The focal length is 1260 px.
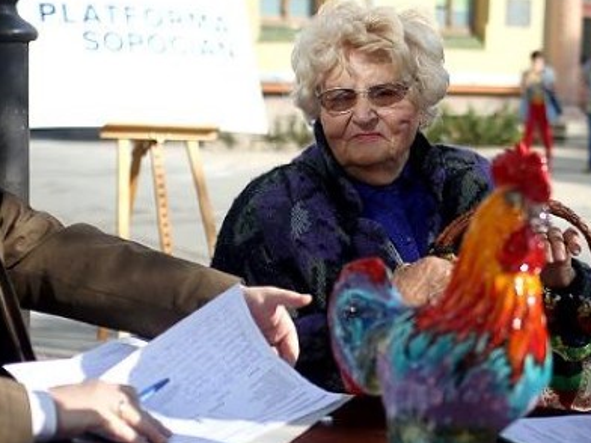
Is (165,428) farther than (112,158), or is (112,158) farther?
(112,158)

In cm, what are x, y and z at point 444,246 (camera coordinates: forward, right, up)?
(238, 28, -5)

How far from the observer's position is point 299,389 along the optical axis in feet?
6.61

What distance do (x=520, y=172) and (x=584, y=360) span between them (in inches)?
41.8

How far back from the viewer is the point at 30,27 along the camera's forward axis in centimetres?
348

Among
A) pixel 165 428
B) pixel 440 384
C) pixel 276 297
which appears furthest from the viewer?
pixel 276 297

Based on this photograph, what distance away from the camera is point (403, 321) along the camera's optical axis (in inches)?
58.4

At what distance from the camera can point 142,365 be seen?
1.97 m

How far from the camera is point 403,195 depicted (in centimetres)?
298

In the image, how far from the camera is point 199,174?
4.93m

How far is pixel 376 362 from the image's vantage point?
5.17ft

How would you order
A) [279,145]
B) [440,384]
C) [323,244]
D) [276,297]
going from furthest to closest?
[279,145] → [323,244] → [276,297] → [440,384]

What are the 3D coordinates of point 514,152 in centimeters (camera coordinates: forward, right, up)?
(154, 27, 8)

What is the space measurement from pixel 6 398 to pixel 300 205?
4.20 ft

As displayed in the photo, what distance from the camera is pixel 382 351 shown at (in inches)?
59.4

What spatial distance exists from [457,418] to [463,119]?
16976mm

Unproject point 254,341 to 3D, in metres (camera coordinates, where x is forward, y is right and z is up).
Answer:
(2.01, -0.07, -0.19)

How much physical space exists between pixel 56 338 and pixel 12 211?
3.48 metres

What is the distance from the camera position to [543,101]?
590 inches

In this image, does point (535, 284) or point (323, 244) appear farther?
point (323, 244)

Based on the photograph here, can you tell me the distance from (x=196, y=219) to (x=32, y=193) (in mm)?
2147

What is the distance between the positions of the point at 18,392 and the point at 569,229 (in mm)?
1362

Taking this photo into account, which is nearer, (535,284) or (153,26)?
(535,284)
